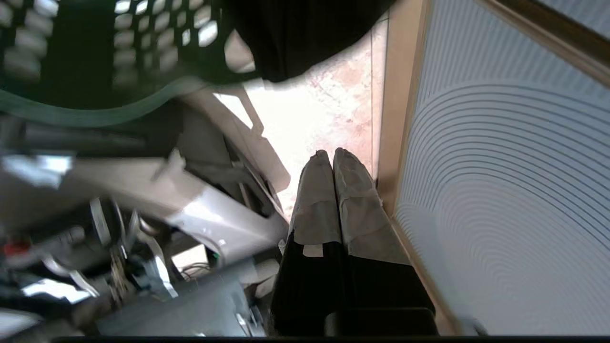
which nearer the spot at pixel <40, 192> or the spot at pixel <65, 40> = spot at pixel <65, 40>
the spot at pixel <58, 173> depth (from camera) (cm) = 34.8
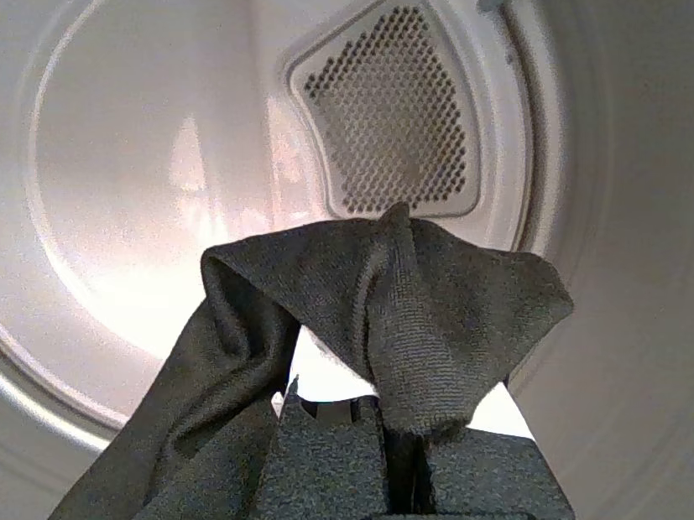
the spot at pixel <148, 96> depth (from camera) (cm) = 47.8
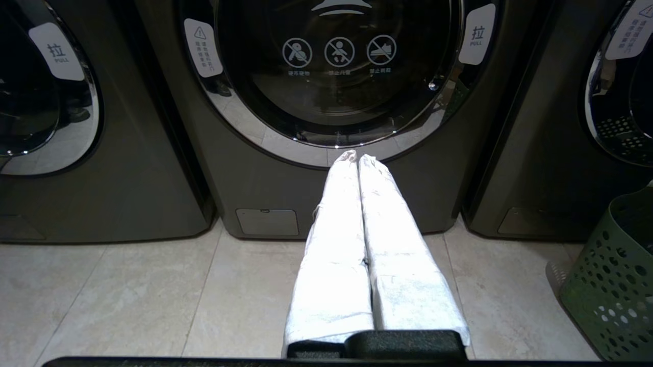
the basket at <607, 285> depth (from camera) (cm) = 64.0
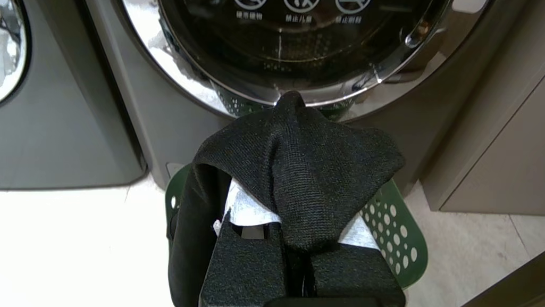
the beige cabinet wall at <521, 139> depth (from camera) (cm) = 68.7
